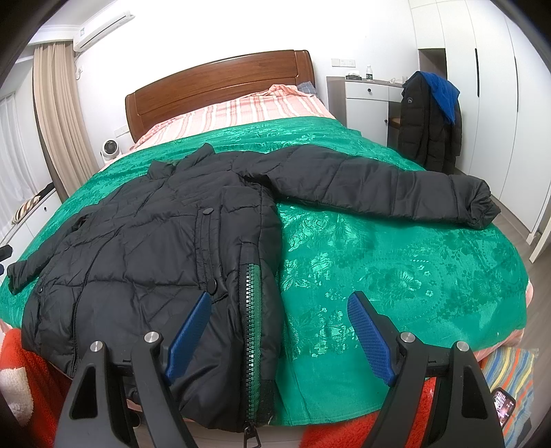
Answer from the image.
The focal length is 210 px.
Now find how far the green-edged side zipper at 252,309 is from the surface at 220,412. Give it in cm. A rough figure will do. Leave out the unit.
8
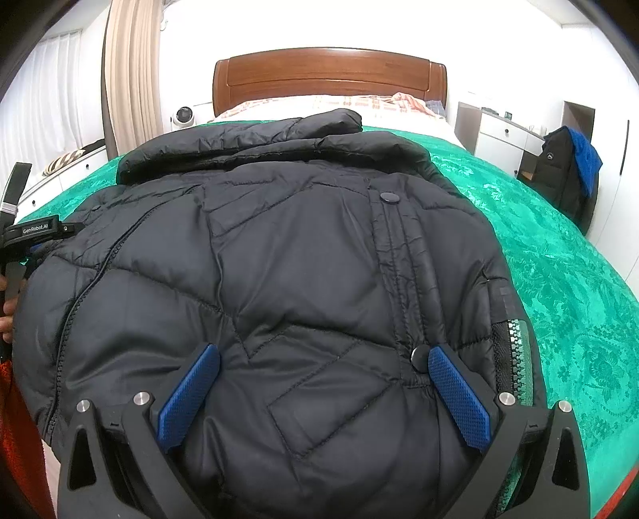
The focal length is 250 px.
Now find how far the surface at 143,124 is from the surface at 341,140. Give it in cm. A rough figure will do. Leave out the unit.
246
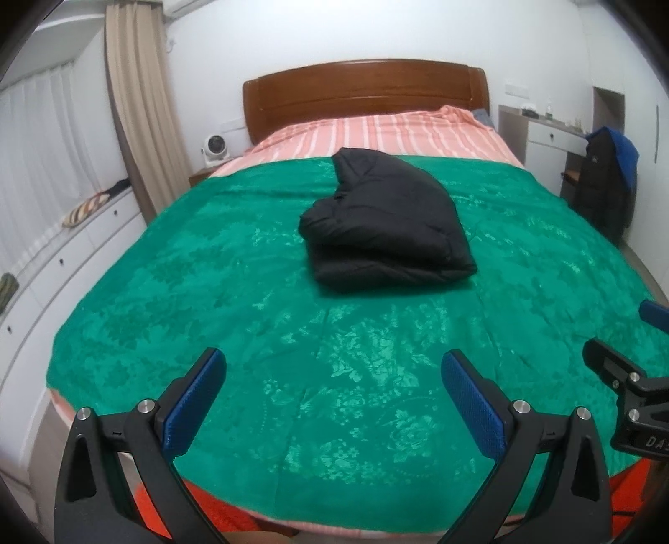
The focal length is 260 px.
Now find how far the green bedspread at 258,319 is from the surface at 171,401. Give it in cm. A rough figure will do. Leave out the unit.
32
